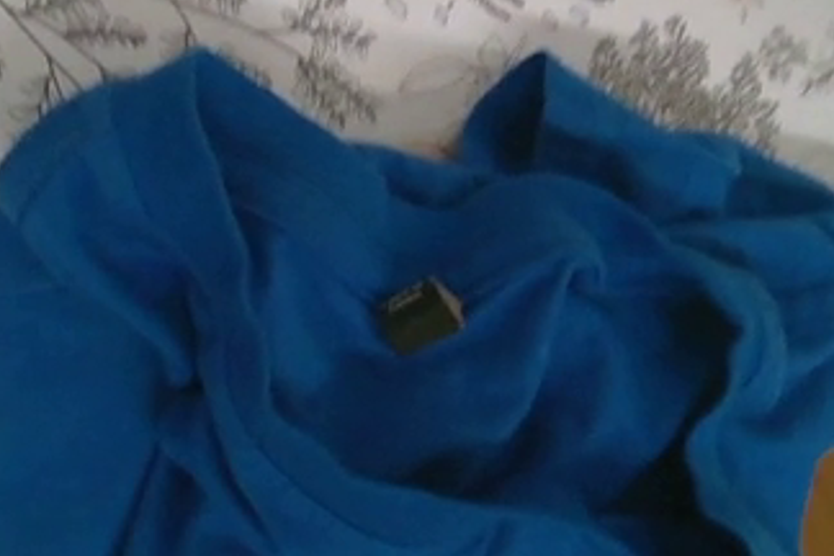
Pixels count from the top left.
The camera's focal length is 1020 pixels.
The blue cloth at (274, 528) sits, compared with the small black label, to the left in the photo.
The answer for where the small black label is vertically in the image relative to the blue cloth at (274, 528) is up.
